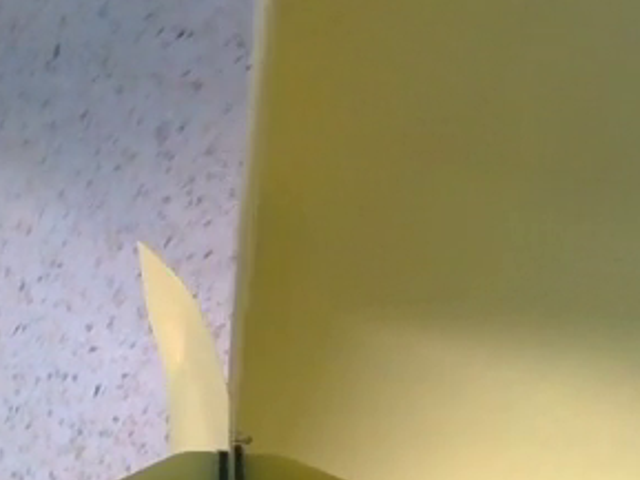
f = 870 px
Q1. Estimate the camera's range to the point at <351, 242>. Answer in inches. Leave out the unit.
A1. 9.0

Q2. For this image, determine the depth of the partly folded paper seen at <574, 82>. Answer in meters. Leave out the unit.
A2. 0.203

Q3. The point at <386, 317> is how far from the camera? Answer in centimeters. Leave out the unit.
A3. 22.4

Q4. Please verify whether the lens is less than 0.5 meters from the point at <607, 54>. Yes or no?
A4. Yes.

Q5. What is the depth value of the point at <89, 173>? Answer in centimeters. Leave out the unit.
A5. 30.3

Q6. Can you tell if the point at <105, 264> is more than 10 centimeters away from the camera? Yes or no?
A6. Yes.

